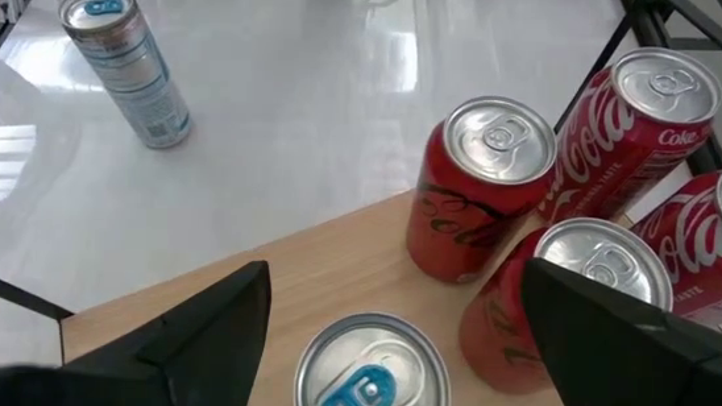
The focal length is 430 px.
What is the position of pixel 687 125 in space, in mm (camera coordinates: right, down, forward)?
(162, -38, 216)

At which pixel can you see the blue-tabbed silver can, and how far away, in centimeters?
(372, 382), 14.0 centimeters

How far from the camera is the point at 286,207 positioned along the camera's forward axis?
37.8 cm

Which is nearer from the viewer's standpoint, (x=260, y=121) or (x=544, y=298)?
(x=544, y=298)

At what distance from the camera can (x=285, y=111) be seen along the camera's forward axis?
43.5cm

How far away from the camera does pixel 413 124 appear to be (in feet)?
1.406

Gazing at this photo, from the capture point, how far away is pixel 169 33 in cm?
49.1

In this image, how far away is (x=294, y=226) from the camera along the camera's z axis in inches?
14.51

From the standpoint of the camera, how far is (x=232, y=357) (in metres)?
0.079

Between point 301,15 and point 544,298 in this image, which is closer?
point 544,298

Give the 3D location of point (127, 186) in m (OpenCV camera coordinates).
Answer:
(-0.212, -0.015, 0.386)

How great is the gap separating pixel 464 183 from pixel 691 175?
1.044 ft

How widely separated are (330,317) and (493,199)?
0.134 metres

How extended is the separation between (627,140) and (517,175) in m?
0.078

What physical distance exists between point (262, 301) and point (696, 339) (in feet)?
0.264

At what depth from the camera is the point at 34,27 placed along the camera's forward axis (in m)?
0.491

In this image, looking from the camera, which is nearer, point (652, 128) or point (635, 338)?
point (635, 338)

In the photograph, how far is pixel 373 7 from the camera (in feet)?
1.710
